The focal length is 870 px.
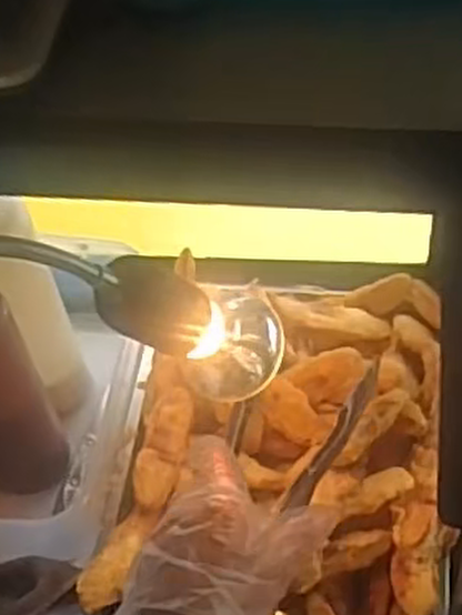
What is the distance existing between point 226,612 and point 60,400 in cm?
31.9

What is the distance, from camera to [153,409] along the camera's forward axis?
2.208ft

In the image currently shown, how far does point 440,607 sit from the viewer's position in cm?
56.4

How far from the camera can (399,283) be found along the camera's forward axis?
744 mm

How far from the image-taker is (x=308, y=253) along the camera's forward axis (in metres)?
0.779

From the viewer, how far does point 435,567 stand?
0.568 m

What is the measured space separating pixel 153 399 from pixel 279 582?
233mm

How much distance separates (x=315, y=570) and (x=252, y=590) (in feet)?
0.354

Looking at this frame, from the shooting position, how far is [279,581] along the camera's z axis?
0.484 meters

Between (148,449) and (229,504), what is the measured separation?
0.159 m

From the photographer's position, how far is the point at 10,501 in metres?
0.697

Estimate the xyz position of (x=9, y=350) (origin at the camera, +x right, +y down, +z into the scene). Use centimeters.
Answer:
(-15.1, 3.1, 61.3)

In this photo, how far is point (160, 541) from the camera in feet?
1.576

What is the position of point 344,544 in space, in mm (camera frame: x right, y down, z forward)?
(78, 163, 582)

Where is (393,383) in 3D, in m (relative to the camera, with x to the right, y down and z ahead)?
(0.122, 0.057, 0.649)

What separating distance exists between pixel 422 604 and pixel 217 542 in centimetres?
17.3

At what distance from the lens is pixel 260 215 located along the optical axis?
0.780 metres
